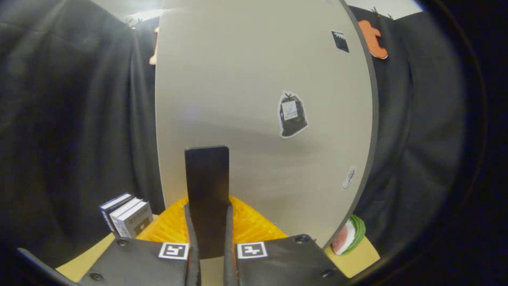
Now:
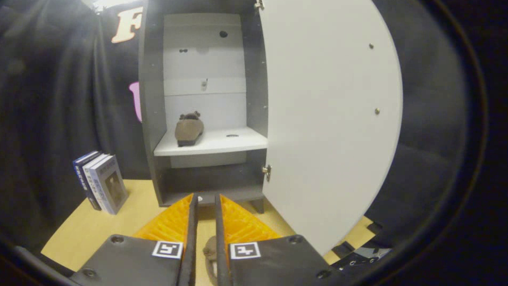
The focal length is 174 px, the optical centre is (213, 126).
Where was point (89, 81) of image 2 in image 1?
[127, 105]
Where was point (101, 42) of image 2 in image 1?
[139, 63]
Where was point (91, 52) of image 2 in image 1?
[129, 73]
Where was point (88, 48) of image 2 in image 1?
[124, 68]
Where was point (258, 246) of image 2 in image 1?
on the gripper
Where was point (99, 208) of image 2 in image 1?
hidden
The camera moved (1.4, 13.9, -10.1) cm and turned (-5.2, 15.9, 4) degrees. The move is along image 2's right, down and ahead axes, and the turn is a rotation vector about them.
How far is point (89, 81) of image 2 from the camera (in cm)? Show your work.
Match in image 1: (127, 105)
Lens distortion: too large to triangulate
Depth by eye ≈ 81.1 cm
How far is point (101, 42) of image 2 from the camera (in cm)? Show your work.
Match in image 1: (139, 63)
Lens distortion: too large to triangulate
Depth by eye ≈ 78.0 cm
